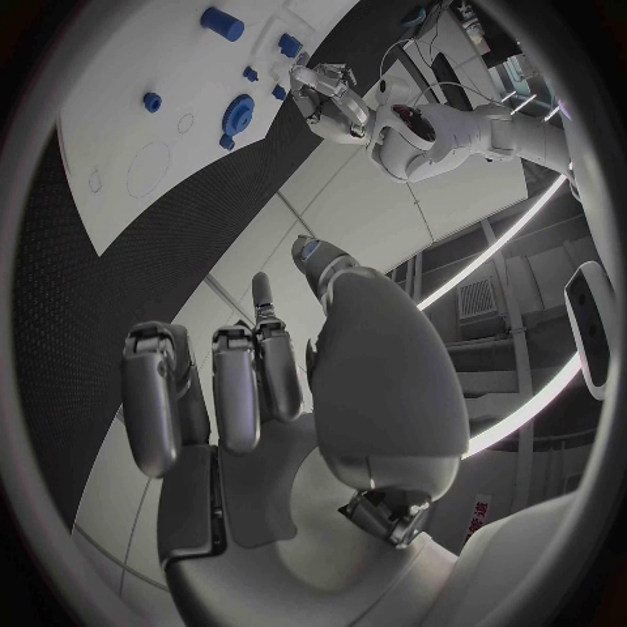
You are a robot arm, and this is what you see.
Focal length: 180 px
| camera range to the spot at pixel (x=311, y=195) | 1.25 meters |
| the spot at pixel (x=367, y=188) distance to camera | 1.21 meters |
| the spot at pixel (x=410, y=217) range from camera | 1.24 meters |
| the spot at pixel (x=391, y=214) distance from lens | 1.26 meters |
